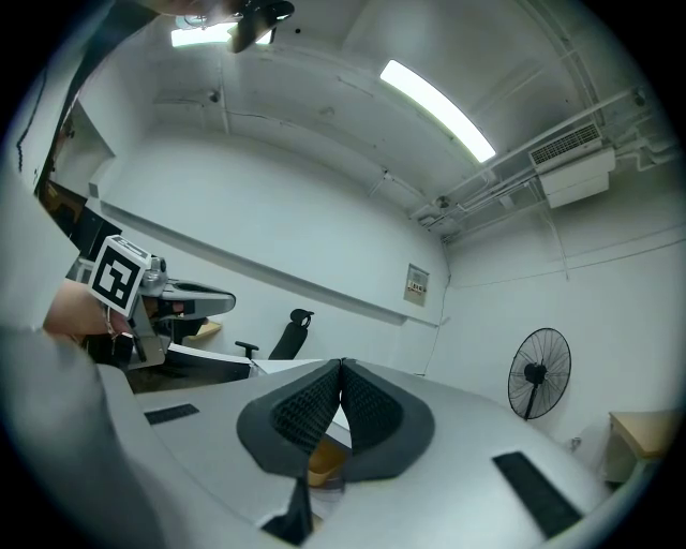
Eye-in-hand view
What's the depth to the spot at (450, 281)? About 242 centimeters.
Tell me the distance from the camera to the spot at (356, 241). About 197 centimeters.
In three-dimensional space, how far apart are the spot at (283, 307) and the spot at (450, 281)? About 260 centimeters.
